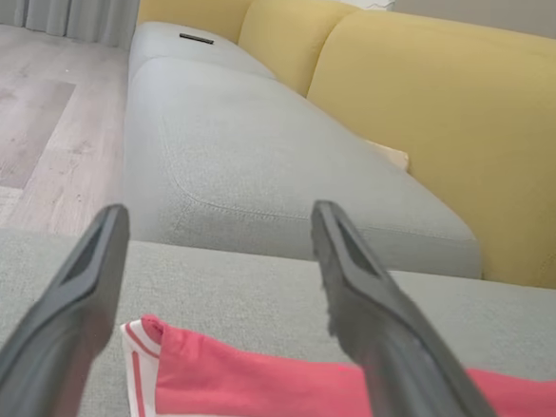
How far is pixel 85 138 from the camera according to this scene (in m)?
1.580

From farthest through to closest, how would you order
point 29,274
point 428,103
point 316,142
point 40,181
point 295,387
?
1. point 40,181
2. point 428,103
3. point 316,142
4. point 29,274
5. point 295,387

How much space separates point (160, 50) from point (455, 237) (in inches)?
49.79

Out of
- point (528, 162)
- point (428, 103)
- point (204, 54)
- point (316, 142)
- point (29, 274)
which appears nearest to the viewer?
point (29, 274)

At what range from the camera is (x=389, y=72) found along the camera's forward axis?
1.263 meters

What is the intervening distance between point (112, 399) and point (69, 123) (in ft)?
5.396

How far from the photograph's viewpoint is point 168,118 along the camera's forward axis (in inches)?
35.62

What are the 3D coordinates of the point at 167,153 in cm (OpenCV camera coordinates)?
(-18.6, -9.3, 76.6)

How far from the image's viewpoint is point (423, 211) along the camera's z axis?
2.689 ft

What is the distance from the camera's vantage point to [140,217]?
713 millimetres

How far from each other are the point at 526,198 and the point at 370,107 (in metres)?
0.580

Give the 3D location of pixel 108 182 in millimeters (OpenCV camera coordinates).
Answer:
(-504, -76, 1335)

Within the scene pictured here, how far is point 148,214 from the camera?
69.0 cm

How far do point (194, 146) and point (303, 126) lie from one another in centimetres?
34.6

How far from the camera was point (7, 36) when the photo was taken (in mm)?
2724

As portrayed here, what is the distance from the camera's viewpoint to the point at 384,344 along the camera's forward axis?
75 millimetres

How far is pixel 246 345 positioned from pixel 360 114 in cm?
111.3

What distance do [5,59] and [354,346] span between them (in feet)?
8.971

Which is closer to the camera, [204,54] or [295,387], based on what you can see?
[295,387]

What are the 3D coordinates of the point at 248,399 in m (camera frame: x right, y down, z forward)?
(-0.016, 0.100, 0.250)

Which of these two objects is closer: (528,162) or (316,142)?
(528,162)

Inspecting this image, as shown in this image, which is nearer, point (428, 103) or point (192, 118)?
point (192, 118)

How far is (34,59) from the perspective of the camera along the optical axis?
2.422 metres
